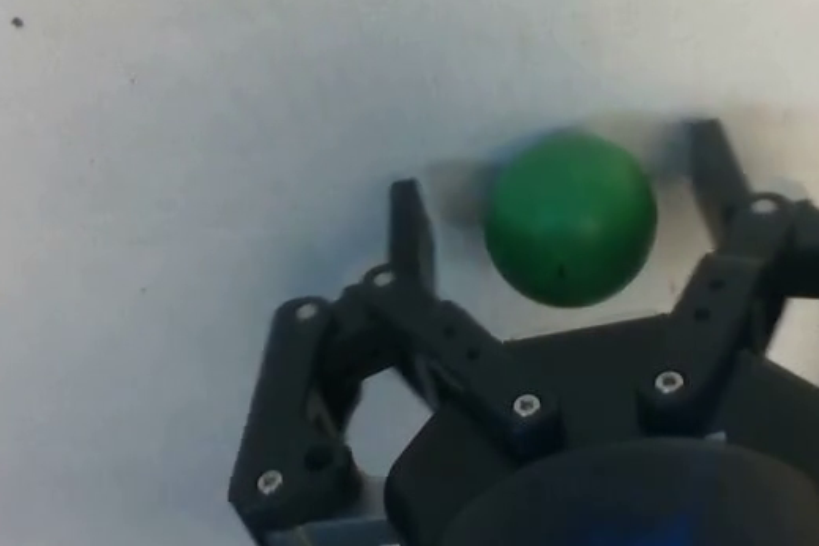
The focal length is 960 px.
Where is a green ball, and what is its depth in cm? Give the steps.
Pixel: (572, 220)
Edges: (544, 303), (599, 137)
Apparent span = sqrt((599 - 544)^2 + (303 - 137)^2) = 175 px
Real span: about 4.3 cm
Distance from the camera = focal length * real span / apparent span = 960 * 4.3 / 175 = 23.6 cm
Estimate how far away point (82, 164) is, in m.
0.262
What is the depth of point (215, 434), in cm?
33.7
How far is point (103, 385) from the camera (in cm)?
32.2
